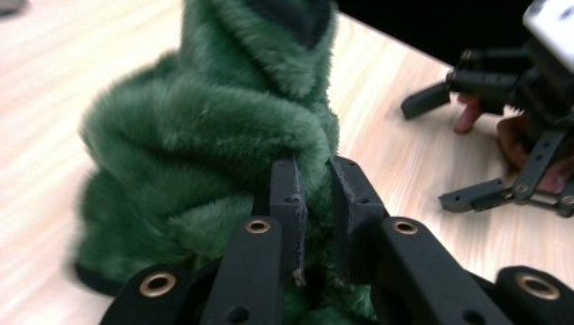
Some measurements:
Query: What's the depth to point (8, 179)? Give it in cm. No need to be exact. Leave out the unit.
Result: 17
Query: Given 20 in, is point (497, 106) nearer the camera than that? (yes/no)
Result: Yes
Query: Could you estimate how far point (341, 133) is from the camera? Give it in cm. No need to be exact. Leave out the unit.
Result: 25
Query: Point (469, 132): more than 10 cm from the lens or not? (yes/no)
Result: Yes
